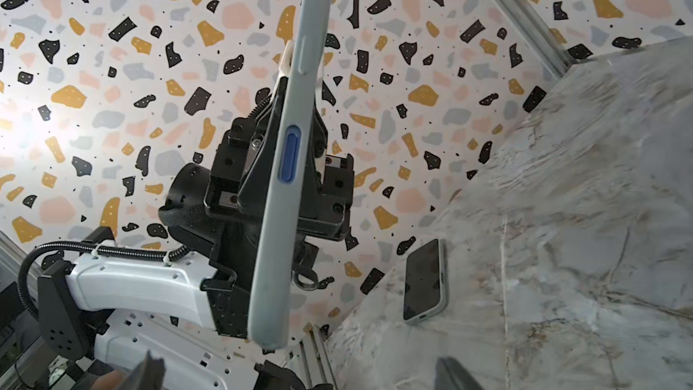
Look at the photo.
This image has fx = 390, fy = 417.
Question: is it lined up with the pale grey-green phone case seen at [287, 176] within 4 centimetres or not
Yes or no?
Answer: Yes.

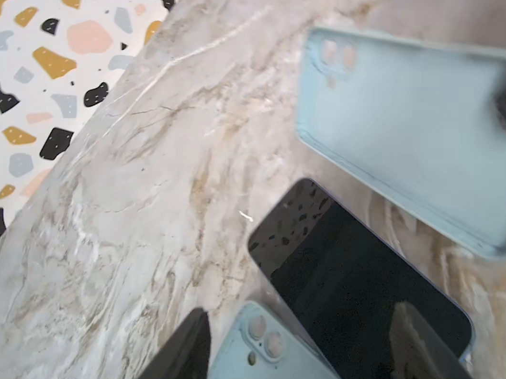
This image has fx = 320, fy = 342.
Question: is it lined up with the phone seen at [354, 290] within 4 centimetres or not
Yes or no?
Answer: No.

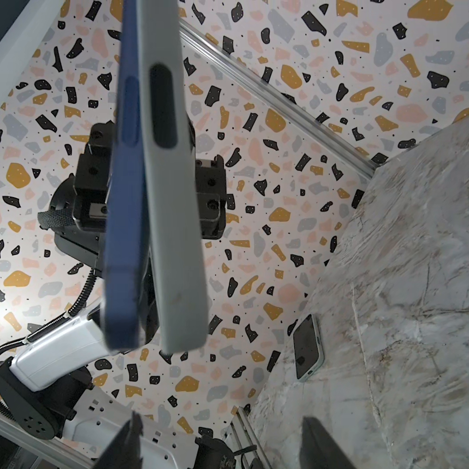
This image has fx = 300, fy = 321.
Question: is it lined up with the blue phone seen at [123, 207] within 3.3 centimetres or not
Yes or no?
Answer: No.

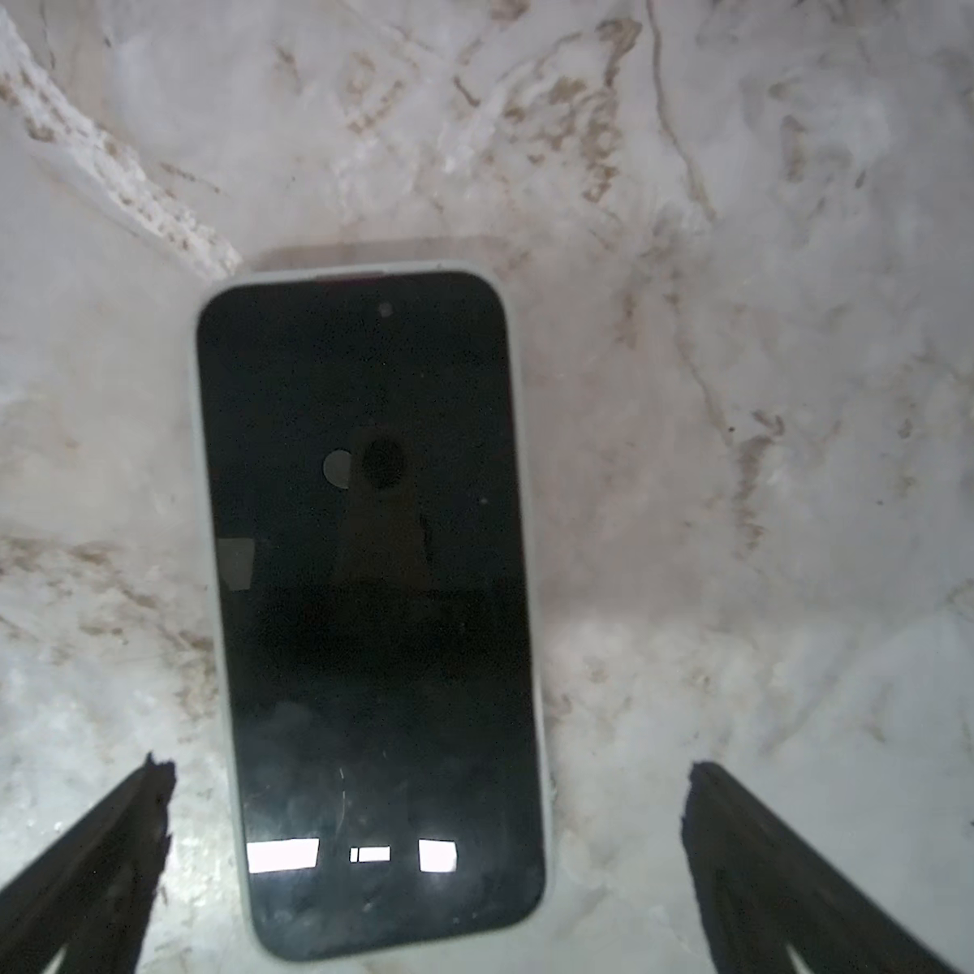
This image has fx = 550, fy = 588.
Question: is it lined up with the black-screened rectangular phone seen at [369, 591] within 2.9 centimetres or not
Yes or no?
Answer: Yes.

